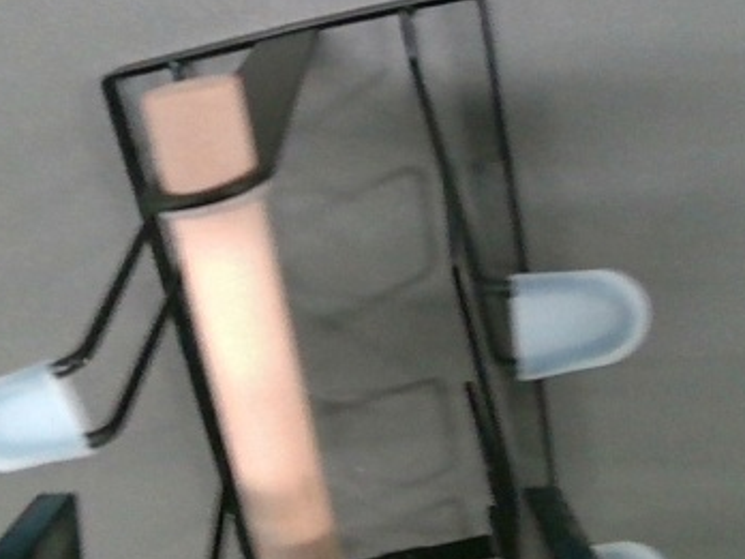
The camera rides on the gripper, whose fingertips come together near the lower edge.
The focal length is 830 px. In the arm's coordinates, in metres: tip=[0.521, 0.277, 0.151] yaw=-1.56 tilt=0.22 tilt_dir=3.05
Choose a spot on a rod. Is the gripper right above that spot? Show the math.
Rod: pixel (245, 358)
Spot straight below the gripper: (303, 552)
Gap right in the image: about -0.004 m
Gap up in the image: about 0.054 m
Image right, in the arm's axes = (cos(yaw), sin(yaw)) = (cos(-1.56), sin(-1.56)) = (0.011, -1.000)
Image up, in the arm's axes = (-sin(yaw), cos(yaw)) = (1.000, 0.011)
Move = gap right * image right + gap up * image up = -0.004 * (0.011, -1.000) + 0.054 * (1.000, 0.011) = (0.054, 0.005) m
Goal = tip + move = (0.521, 0.277) + (0.054, 0.005) = (0.575, 0.282) m
Length of the move = sqrt(0.054^2 + 0.005^2) = 0.054 m
Lined up (within 0.02 m)? 0.054 >= 0.02, so no
